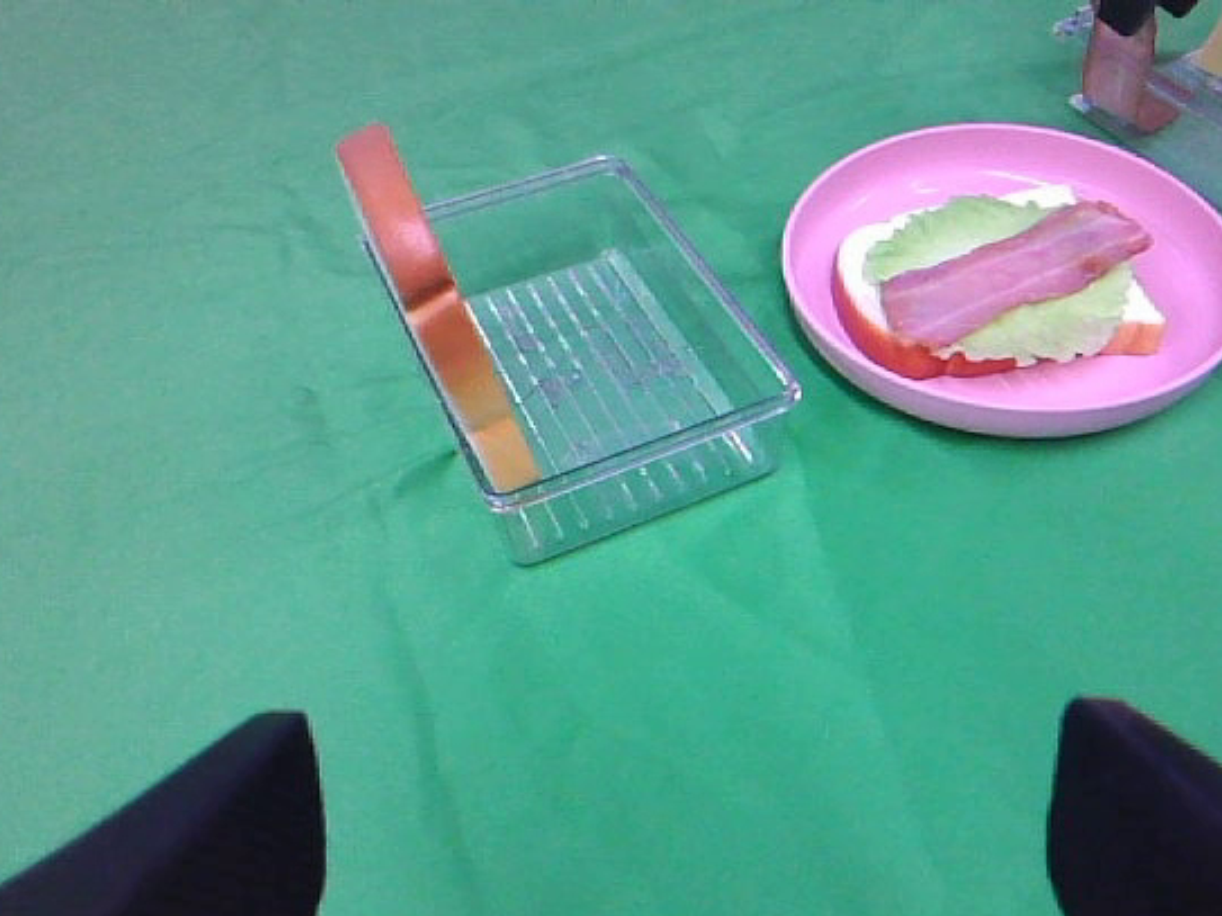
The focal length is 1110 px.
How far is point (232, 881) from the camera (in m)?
0.10
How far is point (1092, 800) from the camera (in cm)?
11.0
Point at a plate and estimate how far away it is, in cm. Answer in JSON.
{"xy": [1193, 268], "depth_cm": 52.8}
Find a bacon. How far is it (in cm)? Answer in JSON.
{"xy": [935, 304], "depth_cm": 49.5}
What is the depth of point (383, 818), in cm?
37.8
